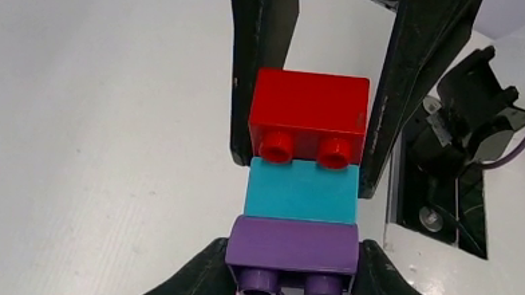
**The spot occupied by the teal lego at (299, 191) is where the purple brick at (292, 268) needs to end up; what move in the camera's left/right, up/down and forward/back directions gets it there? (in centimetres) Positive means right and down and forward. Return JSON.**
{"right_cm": 0.1, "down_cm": -1.8, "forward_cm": 2.1}

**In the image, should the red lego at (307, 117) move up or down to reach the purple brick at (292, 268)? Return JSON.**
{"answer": "down"}

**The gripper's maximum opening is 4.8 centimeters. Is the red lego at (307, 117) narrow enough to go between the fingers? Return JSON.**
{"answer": true}

